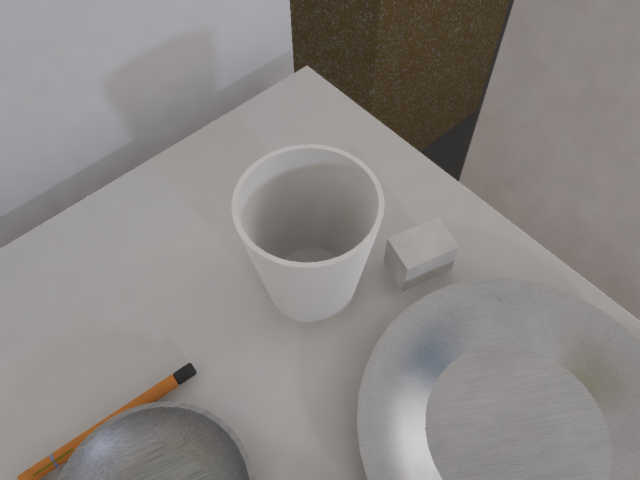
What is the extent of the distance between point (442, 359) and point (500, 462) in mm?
64

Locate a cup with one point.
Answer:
(308,226)

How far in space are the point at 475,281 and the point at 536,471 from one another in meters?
0.11

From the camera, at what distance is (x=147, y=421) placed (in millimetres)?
321

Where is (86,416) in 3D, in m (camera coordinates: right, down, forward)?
(-0.137, 0.103, 0.337)

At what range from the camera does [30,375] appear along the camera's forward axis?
350 mm

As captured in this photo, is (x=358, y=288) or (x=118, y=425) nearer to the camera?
(x=118, y=425)

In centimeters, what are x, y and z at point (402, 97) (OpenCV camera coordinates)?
(19.9, -34.3, 138.3)

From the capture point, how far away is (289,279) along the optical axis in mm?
301

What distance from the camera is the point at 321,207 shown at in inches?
14.24

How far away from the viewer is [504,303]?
358 millimetres

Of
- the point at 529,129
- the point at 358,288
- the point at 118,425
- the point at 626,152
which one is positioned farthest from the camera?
the point at 529,129

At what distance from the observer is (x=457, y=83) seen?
1540mm

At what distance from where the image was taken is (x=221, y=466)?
313 millimetres

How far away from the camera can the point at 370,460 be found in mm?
304

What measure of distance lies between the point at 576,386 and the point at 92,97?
0.38m

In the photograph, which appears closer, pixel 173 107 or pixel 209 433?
pixel 209 433

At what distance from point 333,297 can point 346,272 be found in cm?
3.2
